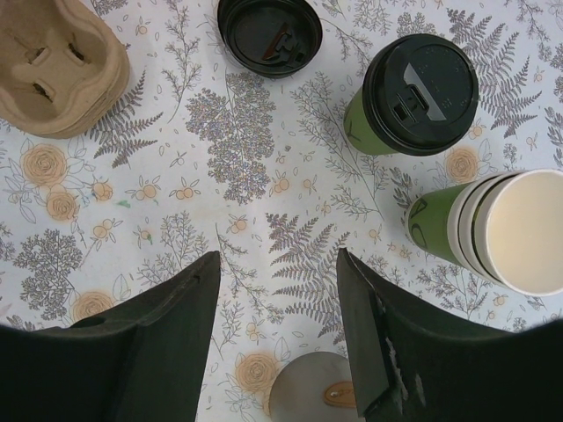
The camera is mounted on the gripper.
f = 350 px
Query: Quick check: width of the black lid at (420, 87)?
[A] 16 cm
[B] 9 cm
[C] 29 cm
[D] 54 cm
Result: B
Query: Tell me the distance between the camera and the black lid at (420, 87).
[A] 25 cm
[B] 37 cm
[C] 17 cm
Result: A
